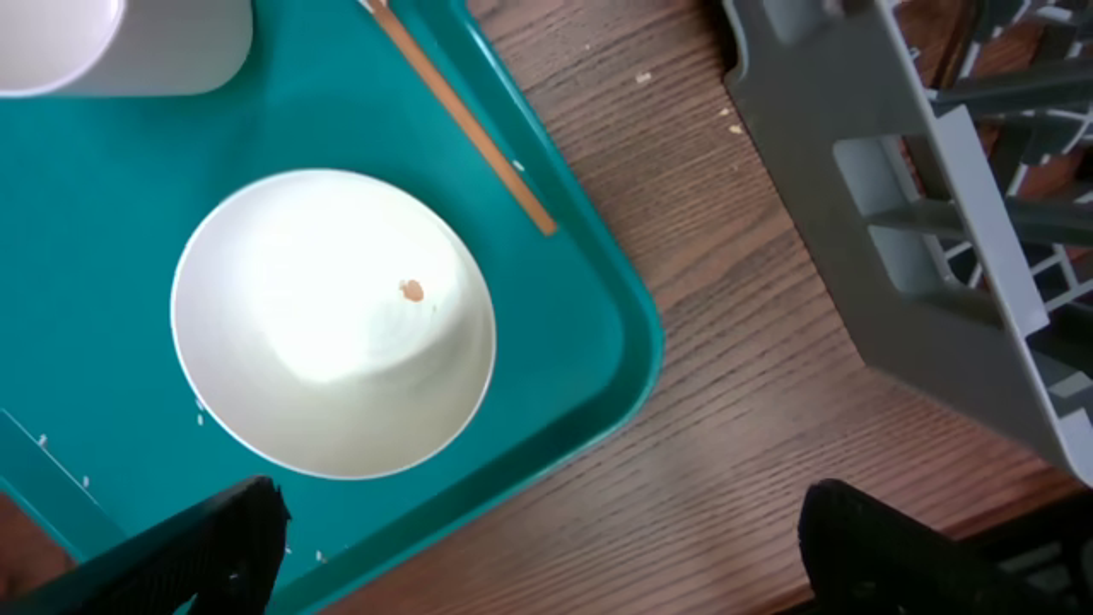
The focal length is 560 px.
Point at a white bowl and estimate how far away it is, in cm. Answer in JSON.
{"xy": [333, 325], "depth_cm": 24.8}
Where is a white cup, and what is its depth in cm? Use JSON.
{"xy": [118, 41], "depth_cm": 14.5}
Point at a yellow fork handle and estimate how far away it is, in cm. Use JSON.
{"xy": [461, 118], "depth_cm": 22.5}
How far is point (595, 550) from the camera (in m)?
0.285
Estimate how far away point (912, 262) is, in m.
0.184
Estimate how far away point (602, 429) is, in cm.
24.8
